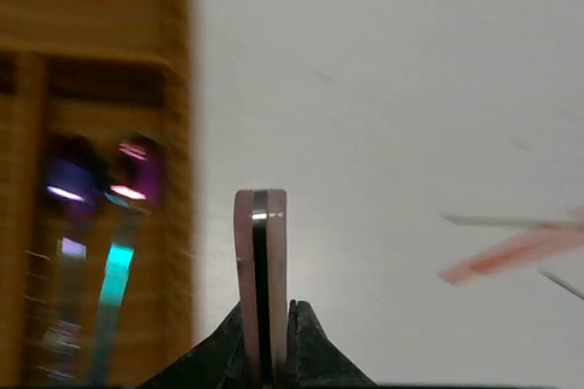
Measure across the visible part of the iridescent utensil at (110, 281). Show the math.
True size ≈ 16.4 cm
Opposite edges: (90, 360), (149, 138)
Size in pixels = √((149 - 90)² + (360 - 138)²) = 230 px
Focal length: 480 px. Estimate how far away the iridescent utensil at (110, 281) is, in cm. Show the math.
Distance from the camera = focal length · true size / size in pixels = 480 · 16.4 / 230 = 34.2 cm
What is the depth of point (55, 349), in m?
0.310
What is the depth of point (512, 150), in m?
0.463
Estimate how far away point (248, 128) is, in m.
0.389
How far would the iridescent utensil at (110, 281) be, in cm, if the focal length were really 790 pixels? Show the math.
Distance from the camera = focal length · true size / size in pixels = 790 · 16.4 / 230 = 56.3 cm
